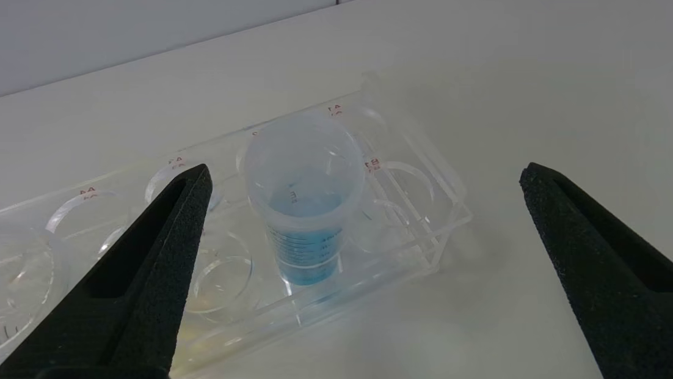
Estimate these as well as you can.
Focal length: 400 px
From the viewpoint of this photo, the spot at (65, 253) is 23 cm away.
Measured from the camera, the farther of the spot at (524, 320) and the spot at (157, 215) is the spot at (524, 320).
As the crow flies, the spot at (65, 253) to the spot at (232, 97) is 15 cm.
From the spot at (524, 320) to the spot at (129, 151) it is 27 cm.
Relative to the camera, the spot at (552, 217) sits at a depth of 10 cm.
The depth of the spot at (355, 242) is 23 cm.
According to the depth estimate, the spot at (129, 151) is 27 cm from the camera.
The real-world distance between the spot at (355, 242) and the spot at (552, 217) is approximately 14 cm.
